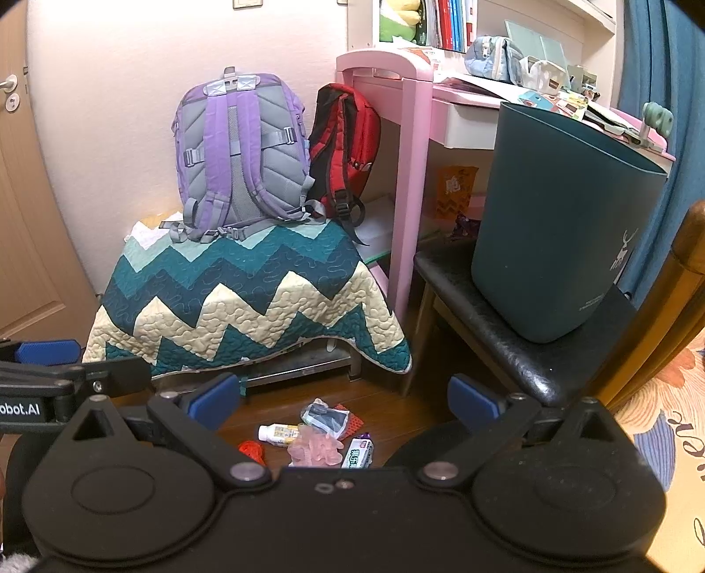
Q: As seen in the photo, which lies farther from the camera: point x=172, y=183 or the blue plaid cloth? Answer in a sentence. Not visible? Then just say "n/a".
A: n/a
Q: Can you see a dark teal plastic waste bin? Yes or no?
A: Yes
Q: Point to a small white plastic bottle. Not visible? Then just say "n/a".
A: x=278, y=432
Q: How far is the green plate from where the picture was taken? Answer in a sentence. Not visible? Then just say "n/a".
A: n/a
